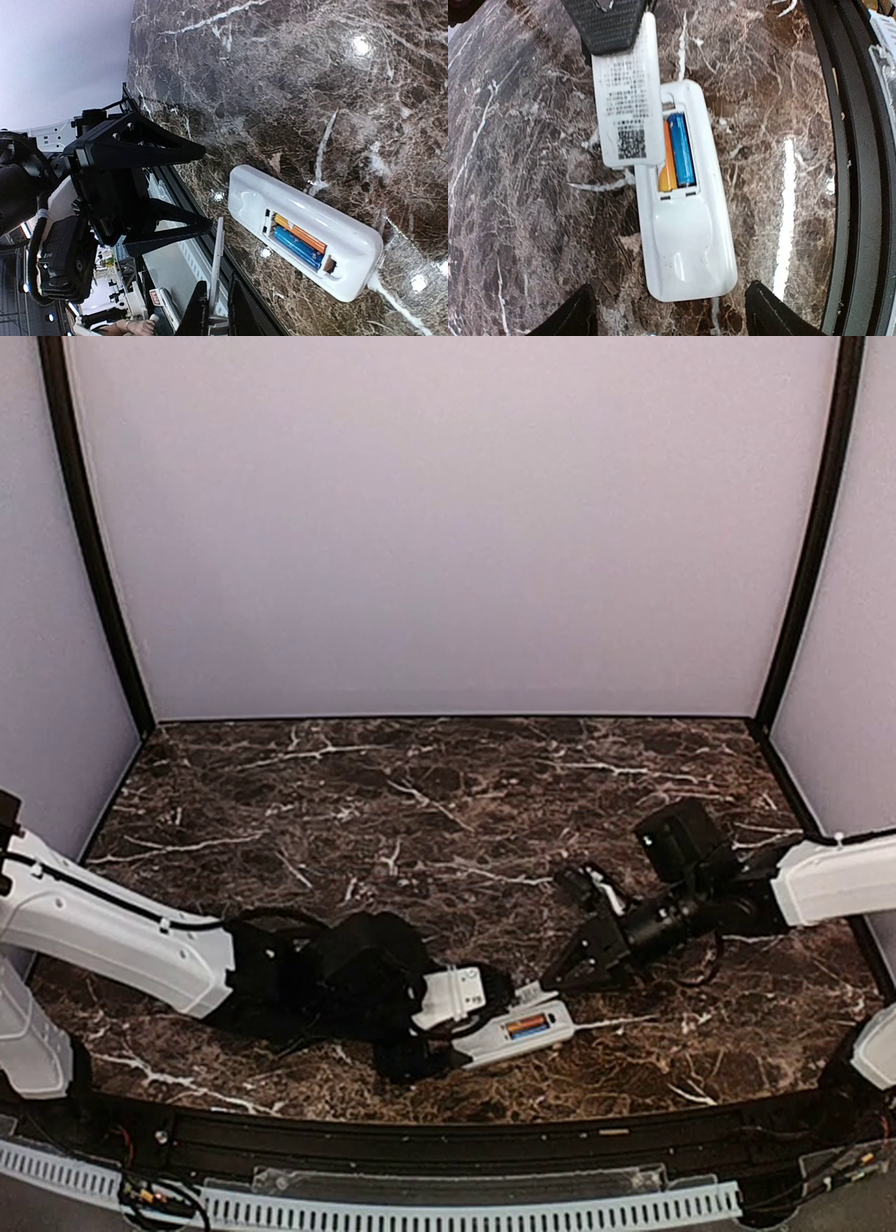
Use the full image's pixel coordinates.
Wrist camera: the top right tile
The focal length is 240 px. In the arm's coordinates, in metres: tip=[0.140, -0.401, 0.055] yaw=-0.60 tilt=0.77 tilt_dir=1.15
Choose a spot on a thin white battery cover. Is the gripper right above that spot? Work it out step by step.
Thin white battery cover: pixel (629, 105)
Where the gripper would land: (678, 288)
Error right in the image ≈ -0.007 m
Error up in the image ≈ 0.068 m
Image right, in the arm's axes = (cos(yaw), sin(yaw)) = (cos(-0.60), sin(-0.60)) = (0.825, -0.565)
Image up, in the arm's axes = (-sin(yaw), cos(yaw)) = (0.565, 0.825)
Move = error right · image right + error up · image up = -0.007 · (0.825, -0.565) + 0.068 · (0.565, 0.825) = (0.033, 0.060) m
Goal = tip + move = (0.140, -0.401) + (0.033, 0.060) = (0.173, -0.341) m
Length of the move = √(0.033² + 0.060²) = 0.068 m
Lined up (within 0.02 m)? 0.068 ≥ 0.02, so no
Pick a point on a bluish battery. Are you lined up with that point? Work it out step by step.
Bluish battery: pixel (682, 149)
Where the gripper would land: (678, 288)
Error right in the image ≈ 0.005 m
Error up in the image ≈ 0.075 m
Image right, in the arm's axes = (cos(yaw), sin(yaw)) = (cos(-0.60), sin(-0.60)) = (0.825, -0.565)
Image up, in the arm's axes = (-sin(yaw), cos(yaw)) = (0.565, 0.825)
Move = error right · image right + error up · image up = 0.005 · (0.825, -0.565) + 0.075 · (0.565, 0.825) = (0.046, 0.059) m
Goal = tip + move = (0.140, -0.401) + (0.046, 0.059) = (0.186, -0.342) m
Length of the move = √(0.046² + 0.059²) = 0.075 m
Lined up (within 0.02 m)? 0.075 ≥ 0.02, so no
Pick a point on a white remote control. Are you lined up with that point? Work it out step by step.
White remote control: pixel (690, 232)
Where the gripper would land: (678, 288)
Error right in the image ≈ 0.007 m
Error up in the image ≈ 0.029 m
Image right, in the arm's axes = (cos(yaw), sin(yaw)) = (cos(-0.60), sin(-0.60)) = (0.825, -0.565)
Image up, in the arm's axes = (-sin(yaw), cos(yaw)) = (0.565, 0.825)
Move = error right · image right + error up · image up = 0.007 · (0.825, -0.565) + 0.029 · (0.565, 0.825) = (0.022, 0.020) m
Goal = tip + move = (0.140, -0.401) + (0.022, 0.020) = (0.162, -0.381) m
Length of the move = √(0.022² + 0.020²) = 0.030 m
Lined up (within 0.02 m)? 0.030 ≥ 0.02, so no
